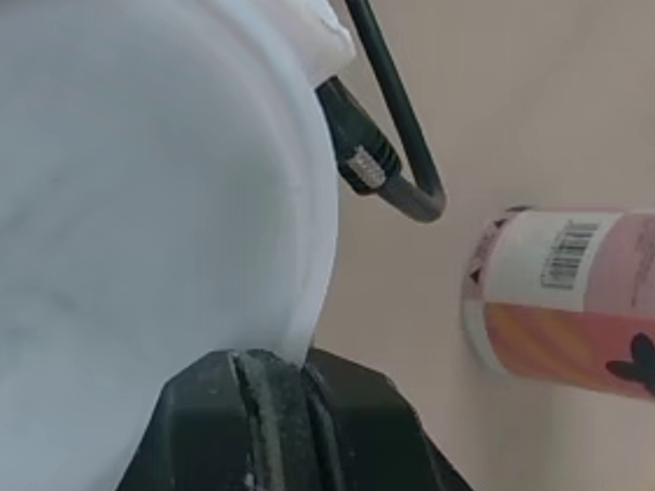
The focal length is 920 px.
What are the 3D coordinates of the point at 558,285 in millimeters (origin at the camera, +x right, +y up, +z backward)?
(76, -14, -324)

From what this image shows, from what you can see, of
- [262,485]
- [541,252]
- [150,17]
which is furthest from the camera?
[541,252]

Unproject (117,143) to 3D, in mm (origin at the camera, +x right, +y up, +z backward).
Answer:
(-23, 11, -98)

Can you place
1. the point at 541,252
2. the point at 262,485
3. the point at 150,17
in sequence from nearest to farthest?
the point at 262,485
the point at 150,17
the point at 541,252

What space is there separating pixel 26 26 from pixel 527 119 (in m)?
0.297

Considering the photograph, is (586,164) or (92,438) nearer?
(92,438)

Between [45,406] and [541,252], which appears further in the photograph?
[541,252]

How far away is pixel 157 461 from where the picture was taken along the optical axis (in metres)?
0.071

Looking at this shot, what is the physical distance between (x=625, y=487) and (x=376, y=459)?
39.8 cm

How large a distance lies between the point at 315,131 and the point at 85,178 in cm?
2.5

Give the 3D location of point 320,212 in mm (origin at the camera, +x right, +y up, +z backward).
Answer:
(-1, 3, -101)

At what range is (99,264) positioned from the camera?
10.3cm

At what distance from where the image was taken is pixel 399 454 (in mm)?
71

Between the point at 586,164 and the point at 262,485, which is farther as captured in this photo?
the point at 586,164

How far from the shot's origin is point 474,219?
350 mm

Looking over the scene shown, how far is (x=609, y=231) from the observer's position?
1.057 ft

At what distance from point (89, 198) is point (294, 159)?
0.90 inches

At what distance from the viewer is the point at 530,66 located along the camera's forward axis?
1.190 ft

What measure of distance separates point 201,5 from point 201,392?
0.037m

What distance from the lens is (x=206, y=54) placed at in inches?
3.70

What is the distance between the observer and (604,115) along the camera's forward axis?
39.8cm

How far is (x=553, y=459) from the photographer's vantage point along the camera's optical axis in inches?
15.57
